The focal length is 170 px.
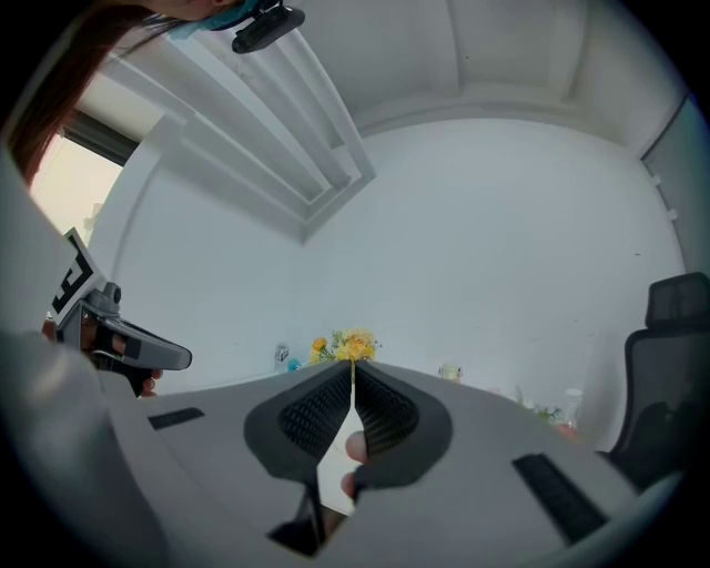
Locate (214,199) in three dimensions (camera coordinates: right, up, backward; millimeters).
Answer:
(-660, 383, -597)

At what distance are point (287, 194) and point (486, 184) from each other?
1218 millimetres

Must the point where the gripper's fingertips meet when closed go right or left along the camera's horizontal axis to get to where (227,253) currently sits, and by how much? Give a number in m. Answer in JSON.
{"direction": "left", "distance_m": 0.595}

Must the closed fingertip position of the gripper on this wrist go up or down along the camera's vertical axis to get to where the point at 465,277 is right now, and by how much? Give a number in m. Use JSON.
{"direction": "up", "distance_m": 0.068}

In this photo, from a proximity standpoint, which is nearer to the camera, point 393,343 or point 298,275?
point 393,343

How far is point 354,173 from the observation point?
3.537 ft

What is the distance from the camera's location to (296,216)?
1.10 meters

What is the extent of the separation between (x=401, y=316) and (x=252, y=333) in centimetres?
75.1

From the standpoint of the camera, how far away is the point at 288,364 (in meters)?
0.87

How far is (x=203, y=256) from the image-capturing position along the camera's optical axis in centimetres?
56.7

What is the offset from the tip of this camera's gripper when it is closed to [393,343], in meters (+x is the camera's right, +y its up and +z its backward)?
(0.183, -0.245, -0.658)

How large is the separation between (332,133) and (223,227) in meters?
1.23

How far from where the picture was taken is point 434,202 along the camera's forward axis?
812 millimetres

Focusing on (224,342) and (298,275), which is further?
(298,275)

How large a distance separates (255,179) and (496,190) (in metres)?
1.34

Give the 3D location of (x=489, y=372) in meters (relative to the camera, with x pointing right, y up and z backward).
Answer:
(0.580, -0.396, -0.561)

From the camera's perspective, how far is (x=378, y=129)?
1.10 meters

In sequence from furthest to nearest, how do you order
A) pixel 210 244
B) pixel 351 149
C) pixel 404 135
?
1. pixel 404 135
2. pixel 351 149
3. pixel 210 244

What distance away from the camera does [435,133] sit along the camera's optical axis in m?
0.89

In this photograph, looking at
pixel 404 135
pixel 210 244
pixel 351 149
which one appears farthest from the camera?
pixel 404 135

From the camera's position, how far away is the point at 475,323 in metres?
0.63

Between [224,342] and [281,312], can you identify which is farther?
[281,312]

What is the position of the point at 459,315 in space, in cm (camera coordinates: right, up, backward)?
(45.9, -15.3, -66.9)

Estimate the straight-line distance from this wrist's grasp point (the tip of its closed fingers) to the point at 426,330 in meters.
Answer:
0.71

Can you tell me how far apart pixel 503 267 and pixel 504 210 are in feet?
1.02

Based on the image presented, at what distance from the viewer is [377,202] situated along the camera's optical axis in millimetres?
957

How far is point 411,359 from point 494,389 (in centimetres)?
40.9
